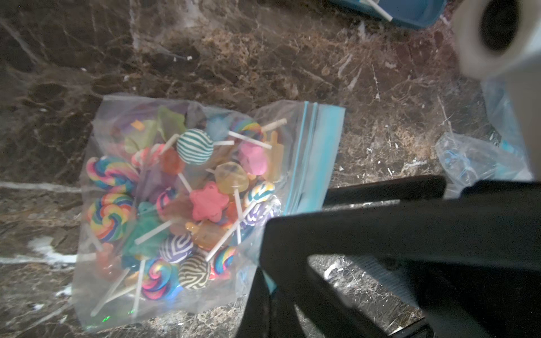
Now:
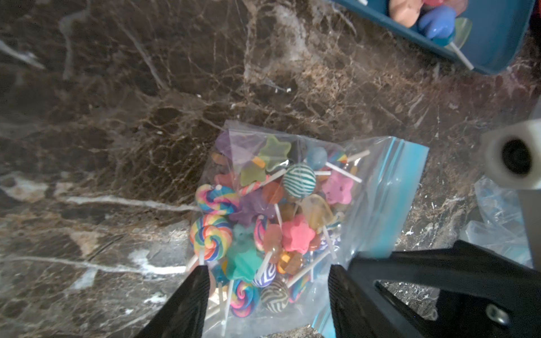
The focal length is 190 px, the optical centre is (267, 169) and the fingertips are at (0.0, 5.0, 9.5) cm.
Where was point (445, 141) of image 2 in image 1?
[389, 102]
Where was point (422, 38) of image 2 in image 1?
out of view
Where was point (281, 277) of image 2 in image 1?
[201, 250]
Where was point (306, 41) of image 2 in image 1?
[200, 7]
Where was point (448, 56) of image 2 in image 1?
[367, 11]
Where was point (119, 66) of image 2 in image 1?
out of view
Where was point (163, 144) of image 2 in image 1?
[49, 122]
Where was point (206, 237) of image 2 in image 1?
[104, 216]
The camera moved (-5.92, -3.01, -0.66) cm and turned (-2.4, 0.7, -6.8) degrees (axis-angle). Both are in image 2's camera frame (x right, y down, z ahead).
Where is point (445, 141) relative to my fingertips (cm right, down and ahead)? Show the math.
Same point in image 1: (389, 102)
Lens distortion: small
Corrected for the turn = (389, 102) rotated by (2.4, -0.7, 6.8) degrees = (395, 109)
Shift in x = 395 - 445 = -50 px
Pixels from centre = 395 - 267 = 128 px
Depth = (focal length × move right - pixels from centre × move ahead) / shift = (190 × (-5.92) - 128 × (-0.66)) / (-50) = (-1124.8 - (-84.48)) / (-50) = -1040.32 / (-50) = 20.8 cm
Right of the camera ≈ 19.6 cm
Down from the camera ≈ -2.8 cm
Offset = (right, down, depth) - fingertips = (19.6, -2.8, 20.8) - (0.0, 5.0, 9.5) = (19.6, -7.8, 11.3) cm
Between the fingers? no
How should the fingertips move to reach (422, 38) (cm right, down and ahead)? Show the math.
Same point in image 1: out of view, so can't triangulate
Estimated depth ≈ 14.3 cm
Right of the camera ≈ 11.7 cm
Down from the camera ≈ -9.3 cm
Offset = (right, down, depth) - fingertips = (11.7, -9.3, 14.3) - (0.0, 5.0, 9.5) = (11.7, -14.3, 4.8) cm
Between the fingers? no
